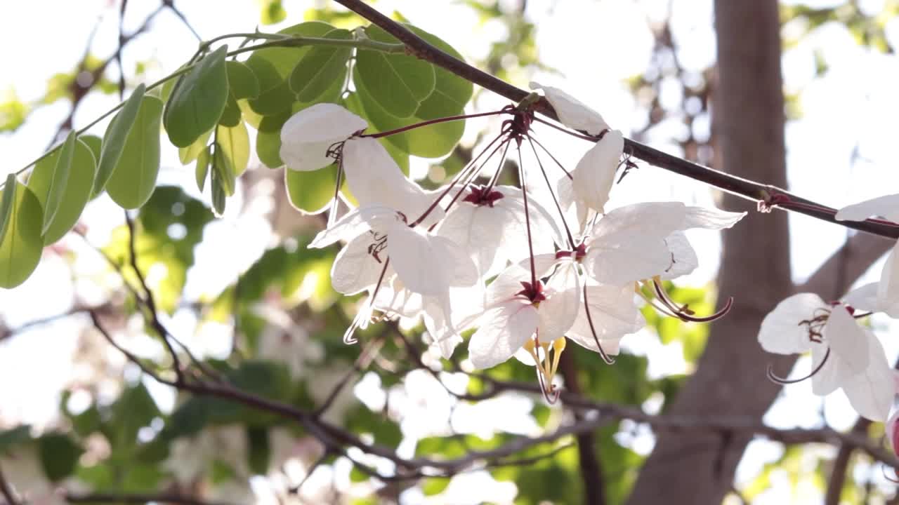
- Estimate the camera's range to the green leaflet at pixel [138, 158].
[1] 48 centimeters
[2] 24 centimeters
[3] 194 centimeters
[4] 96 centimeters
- 1
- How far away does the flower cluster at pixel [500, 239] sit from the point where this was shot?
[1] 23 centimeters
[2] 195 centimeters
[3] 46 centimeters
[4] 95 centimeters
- 3
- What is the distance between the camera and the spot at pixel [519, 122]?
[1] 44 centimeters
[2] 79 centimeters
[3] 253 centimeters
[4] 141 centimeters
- 1
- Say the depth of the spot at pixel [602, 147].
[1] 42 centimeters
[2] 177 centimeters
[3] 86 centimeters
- 1
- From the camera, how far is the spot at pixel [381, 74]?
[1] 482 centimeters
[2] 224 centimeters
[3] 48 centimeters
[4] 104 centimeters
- 3
